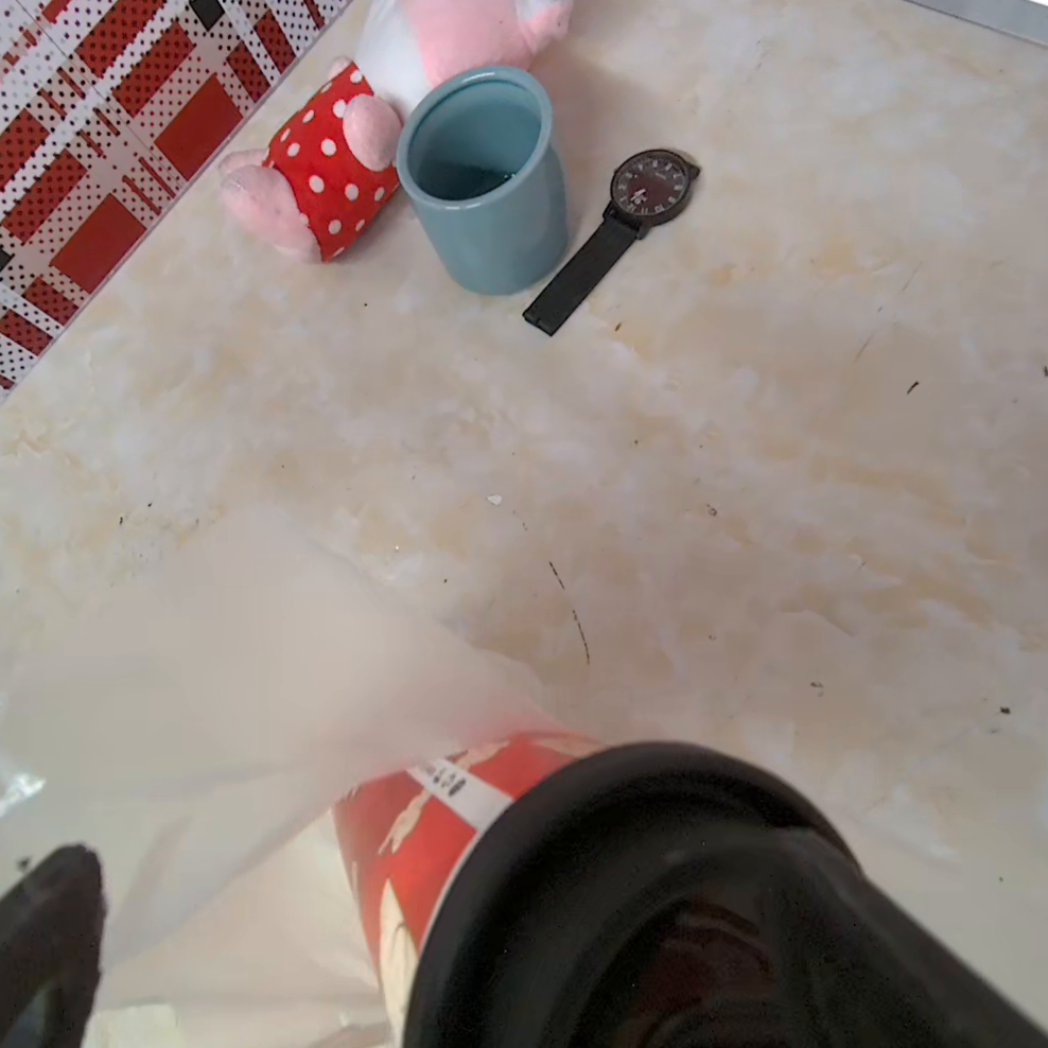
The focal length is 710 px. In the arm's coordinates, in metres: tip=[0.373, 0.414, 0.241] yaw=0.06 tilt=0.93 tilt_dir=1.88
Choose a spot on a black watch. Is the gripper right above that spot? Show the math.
Black watch: pixel (656, 179)
Where the gripper would land: (605, 866)
Error right in the image: about 0.057 m
Error up in the image: about 0.301 m
Image right, in the arm's axes = (cos(yaw), sin(yaw)) = (cos(0.06), sin(0.06)) = (0.998, 0.060)
Image up, in the arm's axes = (-sin(yaw), cos(yaw)) = (-0.060, 0.998)
Move = error right * image right + error up * image up = 0.057 * (0.998, 0.060) + 0.301 * (-0.060, 0.998) = (0.039, 0.304) m
Goal = tip + move = (0.373, 0.414) + (0.039, 0.304) = (0.412, 0.718) m
Length of the move = sqrt(0.039^2 + 0.304^2) = 0.306 m
Lined up (within 0.02 m)? 0.306 >= 0.02, so no
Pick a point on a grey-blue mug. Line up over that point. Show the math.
Grey-blue mug: pixel (478, 167)
Where the gripper would land: (605, 866)
Error right in the image: about -0.029 m
Error up in the image: about 0.310 m
Image right, in the arm's axes = (cos(yaw), sin(yaw)) = (cos(0.06), sin(0.06)) = (0.998, 0.060)
Image up, in the arm's axes = (-sin(yaw), cos(yaw)) = (-0.060, 0.998)
Move = error right * image right + error up * image up = -0.029 * (0.998, 0.060) + 0.310 * (-0.060, 0.998) = (-0.048, 0.308) m
Goal = tip + move = (0.373, 0.414) + (-0.048, 0.308) = (0.325, 0.722) m
Length of the move = sqrt((-0.048)^2 + 0.308^2) = 0.312 m
Lined up to begin with (within 0.02 m)? 0.312 >= 0.02, so no
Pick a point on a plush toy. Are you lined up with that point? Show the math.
Plush toy: pixel (451, 16)
Where the gripper would land: (605, 866)
Error right in the image: about -0.029 m
Error up in the image: about 0.352 m
Image right, in the arm's axes = (cos(yaw), sin(yaw)) = (cos(0.06), sin(0.06)) = (0.998, 0.060)
Image up, in the arm's axes = (-sin(yaw), cos(yaw)) = (-0.060, 0.998)
Move = error right * image right + error up * image up = -0.029 * (0.998, 0.060) + 0.352 * (-0.060, 0.998) = (-0.050, 0.350) m
Goal = tip + move = (0.373, 0.414) + (-0.050, 0.350) = (0.323, 0.764) m
Length of the move = sqrt((-0.050)^2 + 0.350^2) = 0.354 m
Lined up (within 0.02 m)? 0.354 >= 0.02, so no
